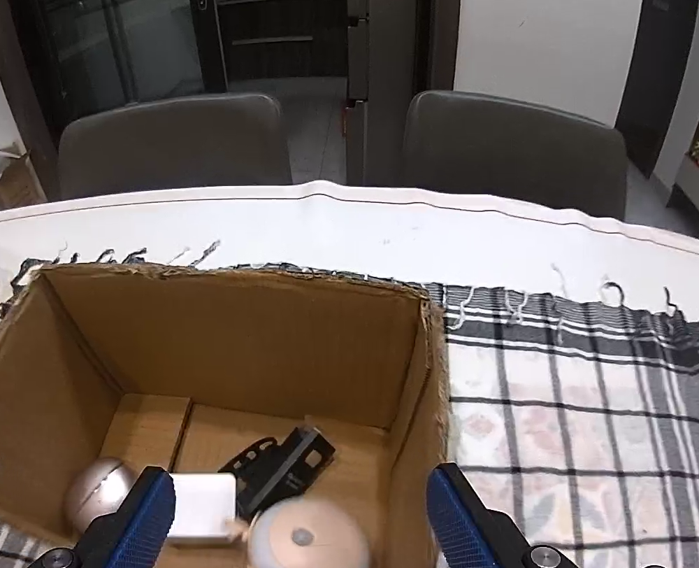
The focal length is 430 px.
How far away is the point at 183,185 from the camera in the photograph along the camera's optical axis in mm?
578

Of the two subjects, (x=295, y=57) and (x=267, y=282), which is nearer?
(x=267, y=282)

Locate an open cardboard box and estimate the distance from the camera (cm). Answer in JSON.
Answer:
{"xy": [223, 325], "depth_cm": 23.7}

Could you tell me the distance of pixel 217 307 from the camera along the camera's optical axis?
227mm

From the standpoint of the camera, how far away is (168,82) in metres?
1.317

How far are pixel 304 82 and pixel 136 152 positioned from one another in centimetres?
284.6

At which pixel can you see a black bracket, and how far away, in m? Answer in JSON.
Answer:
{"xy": [286, 463], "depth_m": 0.247}

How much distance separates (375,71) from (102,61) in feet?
3.200

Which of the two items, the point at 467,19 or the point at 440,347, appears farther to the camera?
the point at 467,19

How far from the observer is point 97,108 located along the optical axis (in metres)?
1.355

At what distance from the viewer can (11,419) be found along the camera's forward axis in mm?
183

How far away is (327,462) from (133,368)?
0.157 metres

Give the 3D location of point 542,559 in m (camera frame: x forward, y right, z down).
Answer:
(0.066, 0.040, 0.052)

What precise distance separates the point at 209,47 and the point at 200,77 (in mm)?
127

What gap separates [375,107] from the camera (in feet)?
5.016

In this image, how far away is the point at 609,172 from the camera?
22.85 inches

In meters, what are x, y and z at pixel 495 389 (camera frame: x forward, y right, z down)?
(0.340, 0.124, 0.084)

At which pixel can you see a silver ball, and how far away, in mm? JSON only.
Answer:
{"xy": [98, 491], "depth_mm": 221}

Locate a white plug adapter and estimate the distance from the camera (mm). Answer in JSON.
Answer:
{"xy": [203, 507], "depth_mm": 233}

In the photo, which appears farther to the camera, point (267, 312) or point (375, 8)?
point (375, 8)

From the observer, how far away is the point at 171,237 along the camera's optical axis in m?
0.483
